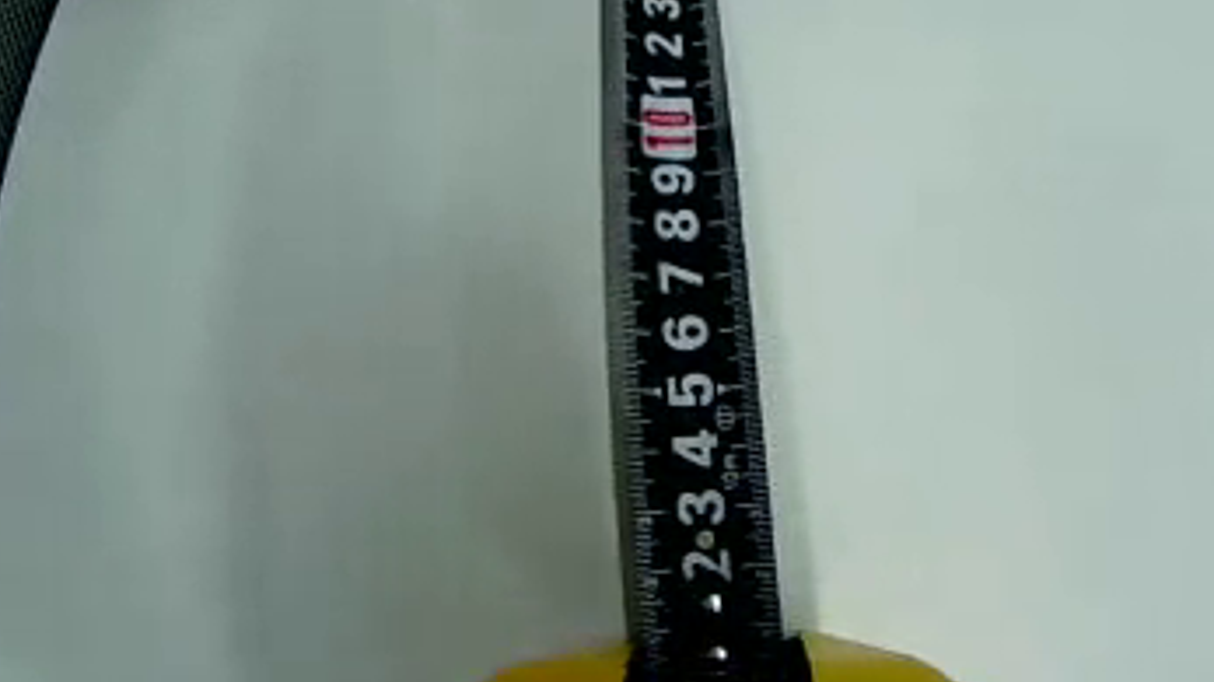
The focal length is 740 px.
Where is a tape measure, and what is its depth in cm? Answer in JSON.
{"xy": [683, 347], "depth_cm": 12.3}
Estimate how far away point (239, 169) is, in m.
0.15
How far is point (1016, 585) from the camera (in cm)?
12.5
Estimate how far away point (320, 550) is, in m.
0.13
